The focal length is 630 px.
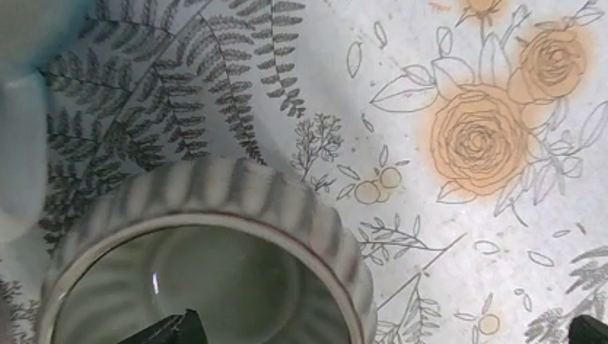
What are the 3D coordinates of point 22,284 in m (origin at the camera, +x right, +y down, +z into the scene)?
(-0.101, 0.042, 0.239)

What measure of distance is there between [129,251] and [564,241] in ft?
0.561

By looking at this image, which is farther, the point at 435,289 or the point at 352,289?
the point at 435,289

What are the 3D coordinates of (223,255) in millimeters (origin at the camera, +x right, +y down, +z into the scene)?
(-29, 32, 240)

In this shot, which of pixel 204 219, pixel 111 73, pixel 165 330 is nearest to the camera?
pixel 165 330

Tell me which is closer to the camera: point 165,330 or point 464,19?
point 165,330

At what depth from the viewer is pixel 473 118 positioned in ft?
0.787

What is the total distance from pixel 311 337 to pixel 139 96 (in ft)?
0.340

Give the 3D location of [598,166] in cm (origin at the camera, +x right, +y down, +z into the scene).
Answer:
(12.1, -0.3, 24.5)

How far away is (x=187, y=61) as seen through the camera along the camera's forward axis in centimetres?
23.2

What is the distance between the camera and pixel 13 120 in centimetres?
20.3

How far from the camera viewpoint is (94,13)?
0.752ft

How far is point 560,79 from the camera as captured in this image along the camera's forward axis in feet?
0.786

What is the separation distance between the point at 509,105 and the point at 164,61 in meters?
0.128

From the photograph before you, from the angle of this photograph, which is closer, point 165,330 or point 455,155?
point 165,330

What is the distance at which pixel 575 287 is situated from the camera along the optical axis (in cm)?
25.1

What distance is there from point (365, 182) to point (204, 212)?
3.66 inches

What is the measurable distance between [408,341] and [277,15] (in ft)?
0.447

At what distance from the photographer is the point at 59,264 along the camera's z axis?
0.174m

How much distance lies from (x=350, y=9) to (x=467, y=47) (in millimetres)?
46

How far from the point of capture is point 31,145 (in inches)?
7.84

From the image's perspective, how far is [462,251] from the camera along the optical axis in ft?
0.809

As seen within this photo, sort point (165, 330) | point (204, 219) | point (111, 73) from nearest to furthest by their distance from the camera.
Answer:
point (165, 330) < point (204, 219) < point (111, 73)
